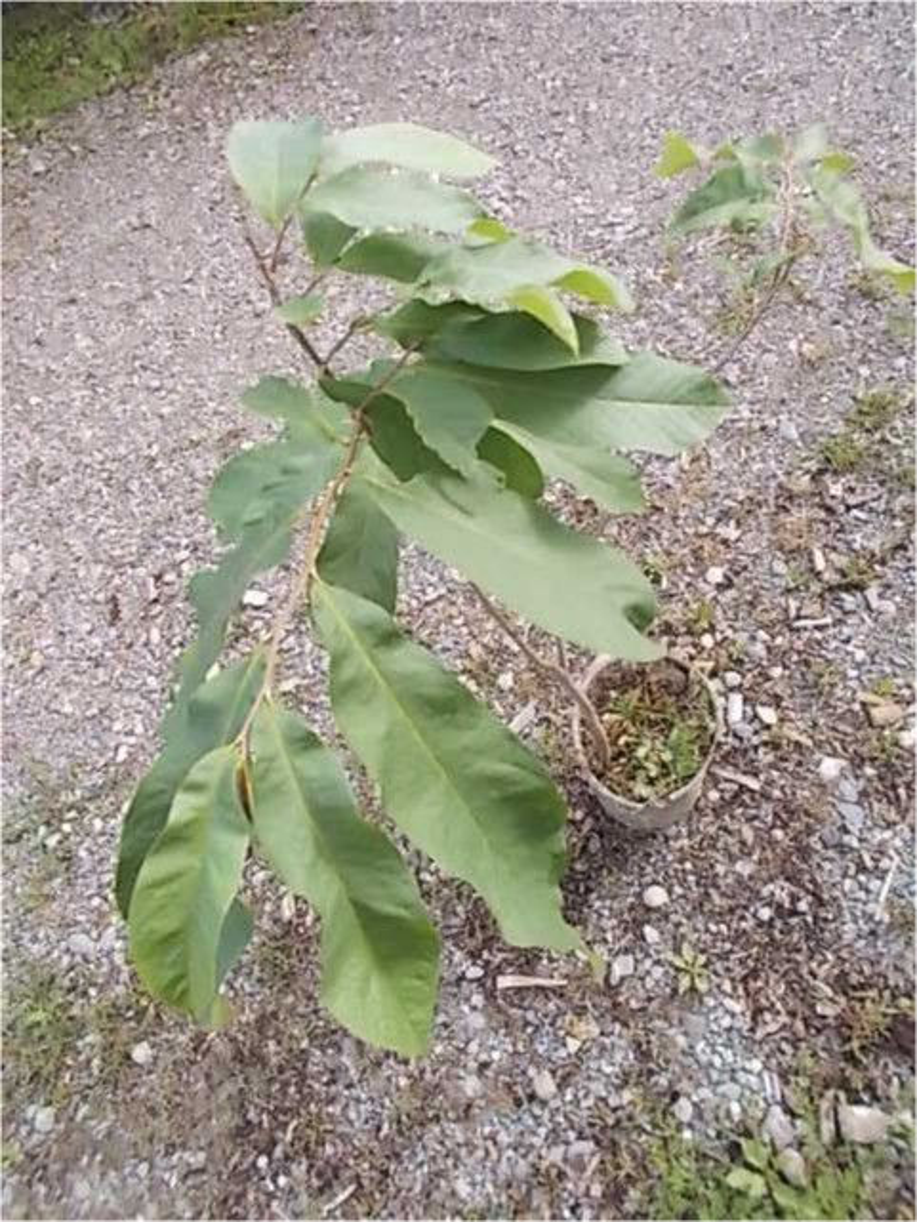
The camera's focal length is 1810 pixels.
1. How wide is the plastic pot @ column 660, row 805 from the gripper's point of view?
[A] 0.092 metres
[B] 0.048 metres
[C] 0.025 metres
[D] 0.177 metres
D
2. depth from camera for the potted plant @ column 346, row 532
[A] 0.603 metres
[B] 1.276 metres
B
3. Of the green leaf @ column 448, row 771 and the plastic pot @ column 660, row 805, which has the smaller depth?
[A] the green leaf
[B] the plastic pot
A
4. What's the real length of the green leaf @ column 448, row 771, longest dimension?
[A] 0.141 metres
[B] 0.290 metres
B
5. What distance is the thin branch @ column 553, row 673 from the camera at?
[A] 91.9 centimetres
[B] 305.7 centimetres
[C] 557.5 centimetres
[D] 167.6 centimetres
D
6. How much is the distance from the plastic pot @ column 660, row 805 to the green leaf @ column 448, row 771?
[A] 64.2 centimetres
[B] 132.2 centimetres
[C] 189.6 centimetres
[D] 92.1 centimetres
A
